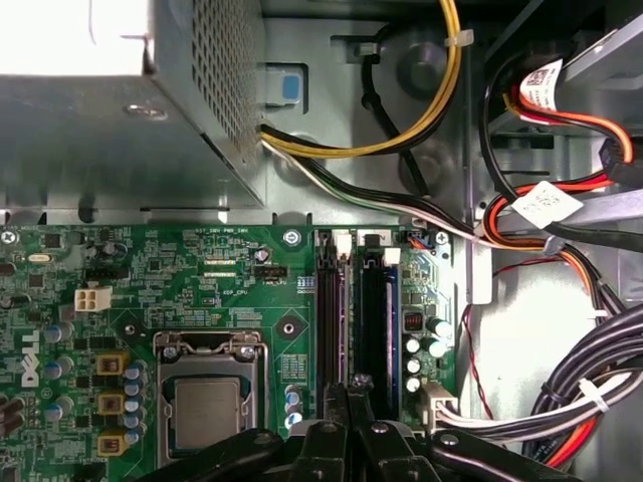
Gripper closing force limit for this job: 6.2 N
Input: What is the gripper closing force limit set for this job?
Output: 6.2 N
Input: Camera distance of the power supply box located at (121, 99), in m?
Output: 0.058 m.
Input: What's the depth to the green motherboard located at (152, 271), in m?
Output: 0.189 m.
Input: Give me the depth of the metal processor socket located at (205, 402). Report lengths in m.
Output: 0.183 m.
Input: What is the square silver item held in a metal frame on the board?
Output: It is a computer processor sitting in its socket.
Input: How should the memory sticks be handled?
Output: Hold them by the edges.
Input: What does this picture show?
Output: It shows the inside of an open computer case, with a circuit board, a metal box, bundled cables and a black gripper at the bottom edge.
